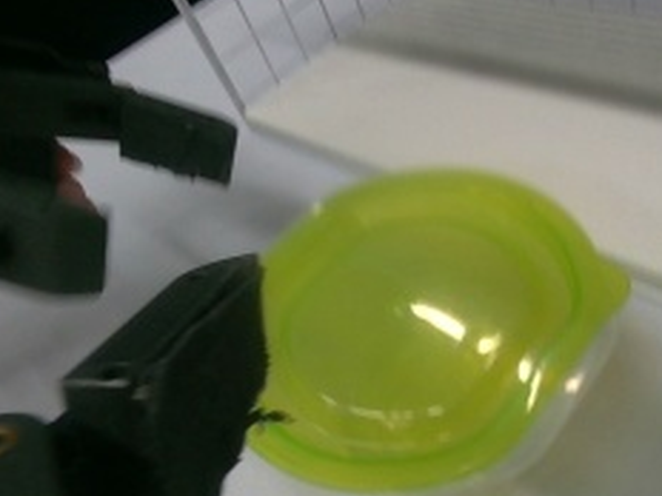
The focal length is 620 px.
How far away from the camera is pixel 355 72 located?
0.359 m

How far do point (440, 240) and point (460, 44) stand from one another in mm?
198

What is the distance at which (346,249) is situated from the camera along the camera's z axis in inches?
7.60

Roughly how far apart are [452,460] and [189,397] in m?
0.075

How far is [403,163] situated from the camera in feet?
0.941

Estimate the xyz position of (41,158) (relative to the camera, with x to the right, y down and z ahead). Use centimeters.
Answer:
(-9.4, -2.9, 22.4)

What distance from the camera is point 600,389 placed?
0.627ft

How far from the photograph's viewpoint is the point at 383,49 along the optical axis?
14.39 inches

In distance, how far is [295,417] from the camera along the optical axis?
0.518 feet

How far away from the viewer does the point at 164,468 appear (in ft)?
0.232

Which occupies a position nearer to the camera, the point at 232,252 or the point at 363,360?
the point at 363,360

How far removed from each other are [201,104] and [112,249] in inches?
5.11

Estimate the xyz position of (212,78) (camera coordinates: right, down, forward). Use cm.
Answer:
(-7.9, -11.7, 45.2)

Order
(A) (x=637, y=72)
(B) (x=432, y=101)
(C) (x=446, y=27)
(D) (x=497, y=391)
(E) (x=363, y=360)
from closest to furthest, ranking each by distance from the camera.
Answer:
(D) (x=497, y=391)
(E) (x=363, y=360)
(A) (x=637, y=72)
(B) (x=432, y=101)
(C) (x=446, y=27)

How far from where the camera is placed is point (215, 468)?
3.21 inches

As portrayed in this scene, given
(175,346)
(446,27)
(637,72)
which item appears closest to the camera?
(175,346)

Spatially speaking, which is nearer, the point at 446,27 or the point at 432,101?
the point at 432,101

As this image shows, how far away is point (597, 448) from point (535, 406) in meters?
0.065

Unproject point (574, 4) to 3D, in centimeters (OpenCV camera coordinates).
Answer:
(13.5, -13.6, 33.0)

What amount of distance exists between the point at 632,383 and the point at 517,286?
0.066m

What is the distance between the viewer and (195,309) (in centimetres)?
8.2

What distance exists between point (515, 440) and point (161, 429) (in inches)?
3.31

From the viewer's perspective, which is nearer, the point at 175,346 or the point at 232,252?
the point at 175,346
